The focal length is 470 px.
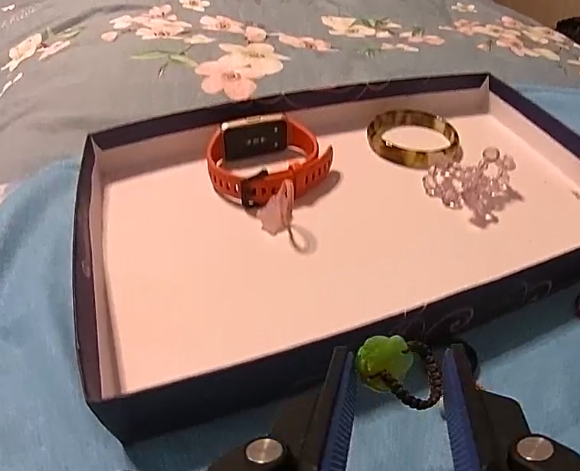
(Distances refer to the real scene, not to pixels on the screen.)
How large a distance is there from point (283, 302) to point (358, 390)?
54mm

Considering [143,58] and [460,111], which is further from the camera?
[143,58]

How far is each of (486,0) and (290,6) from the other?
0.520 meters

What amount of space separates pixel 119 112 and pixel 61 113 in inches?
2.84

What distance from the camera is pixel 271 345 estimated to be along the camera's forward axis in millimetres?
191

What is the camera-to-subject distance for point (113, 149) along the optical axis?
0.279 m

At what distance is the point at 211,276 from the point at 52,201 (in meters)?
0.128

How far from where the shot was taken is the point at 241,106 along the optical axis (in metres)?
0.294

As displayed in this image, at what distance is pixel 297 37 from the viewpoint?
2.229 ft

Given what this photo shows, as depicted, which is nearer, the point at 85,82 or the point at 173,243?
the point at 173,243

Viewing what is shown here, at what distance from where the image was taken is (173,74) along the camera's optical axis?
507 millimetres

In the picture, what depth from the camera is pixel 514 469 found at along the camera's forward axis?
68 mm

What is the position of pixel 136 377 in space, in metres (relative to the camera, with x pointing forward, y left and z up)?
(0.181, 0.065, -0.057)

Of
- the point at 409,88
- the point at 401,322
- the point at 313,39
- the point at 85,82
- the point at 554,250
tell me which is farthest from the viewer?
the point at 313,39

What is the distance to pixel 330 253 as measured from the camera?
0.755 ft

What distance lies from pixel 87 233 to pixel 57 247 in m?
0.035

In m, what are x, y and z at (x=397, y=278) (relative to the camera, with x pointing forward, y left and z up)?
(0.217, -0.050, -0.020)

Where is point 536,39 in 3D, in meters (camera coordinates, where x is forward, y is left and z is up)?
(0.789, -0.472, 0.400)

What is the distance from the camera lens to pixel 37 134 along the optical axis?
0.442 m

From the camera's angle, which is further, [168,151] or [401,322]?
[168,151]

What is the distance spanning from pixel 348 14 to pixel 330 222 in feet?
2.554

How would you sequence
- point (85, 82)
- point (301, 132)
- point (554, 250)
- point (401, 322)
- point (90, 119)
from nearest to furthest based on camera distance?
point (401, 322) < point (554, 250) < point (301, 132) < point (90, 119) < point (85, 82)

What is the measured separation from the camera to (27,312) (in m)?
0.204
